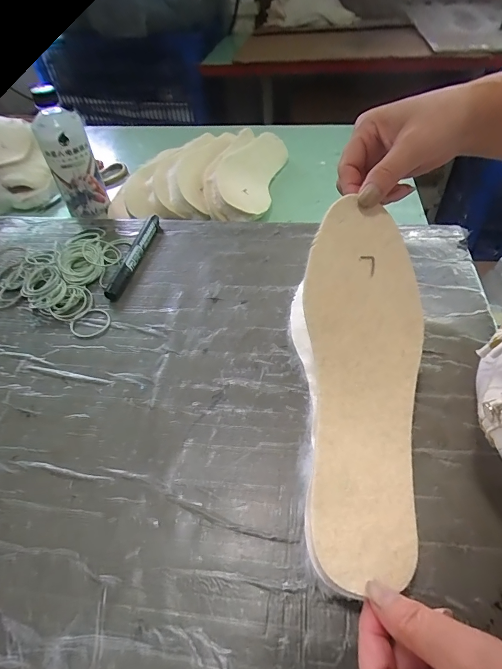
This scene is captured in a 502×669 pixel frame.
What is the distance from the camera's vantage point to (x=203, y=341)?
0.378m

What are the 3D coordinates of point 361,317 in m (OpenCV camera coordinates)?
(0.086, -0.013, 0.290)

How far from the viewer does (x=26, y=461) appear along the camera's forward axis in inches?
12.09

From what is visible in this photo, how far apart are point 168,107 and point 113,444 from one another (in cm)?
153.9

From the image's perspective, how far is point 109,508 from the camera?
0.278 m

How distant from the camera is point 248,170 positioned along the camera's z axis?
625 mm

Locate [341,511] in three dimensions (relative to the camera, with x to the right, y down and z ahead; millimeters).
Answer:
(58, 113, 237)

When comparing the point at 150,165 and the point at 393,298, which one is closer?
the point at 393,298

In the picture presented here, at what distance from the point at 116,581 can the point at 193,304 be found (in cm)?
25.7

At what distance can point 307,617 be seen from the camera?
230 millimetres

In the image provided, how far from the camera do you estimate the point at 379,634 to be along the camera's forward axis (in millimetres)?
198

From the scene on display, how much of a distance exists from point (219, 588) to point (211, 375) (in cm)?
16.7

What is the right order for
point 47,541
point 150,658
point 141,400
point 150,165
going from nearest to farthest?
point 150,658
point 47,541
point 141,400
point 150,165

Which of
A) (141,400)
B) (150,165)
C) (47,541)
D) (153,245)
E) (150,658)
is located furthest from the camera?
(150,165)

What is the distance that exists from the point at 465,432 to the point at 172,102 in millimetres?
1586

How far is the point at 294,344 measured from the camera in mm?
345

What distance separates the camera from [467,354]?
343 mm

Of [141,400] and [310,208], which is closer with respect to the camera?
[141,400]

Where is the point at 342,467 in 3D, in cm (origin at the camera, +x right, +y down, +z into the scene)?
(6.2, 9.0, 25.1)

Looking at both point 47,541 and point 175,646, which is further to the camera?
point 47,541

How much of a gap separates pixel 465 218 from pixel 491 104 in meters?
1.365

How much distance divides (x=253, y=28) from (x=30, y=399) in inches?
71.99

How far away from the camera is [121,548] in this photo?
263 mm
